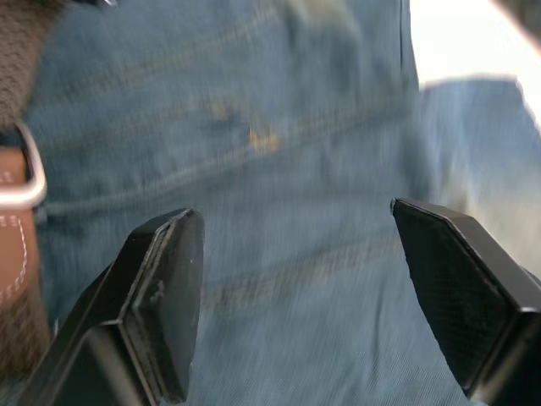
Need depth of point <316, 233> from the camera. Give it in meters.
Point <316, 233> has a depth from the camera of 0.225 meters.
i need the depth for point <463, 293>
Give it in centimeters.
The camera is separated from point <463, 293> by 6.9 centimeters.
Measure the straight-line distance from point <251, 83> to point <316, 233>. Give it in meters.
distance from point <251, 83> to point <316, 233> is roughly 0.126 meters
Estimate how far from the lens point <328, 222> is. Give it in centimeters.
In this image, the depth of point <328, 222> is roughly 23.3 centimeters.
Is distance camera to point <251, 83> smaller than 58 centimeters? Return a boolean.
true
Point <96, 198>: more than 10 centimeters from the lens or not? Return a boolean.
true
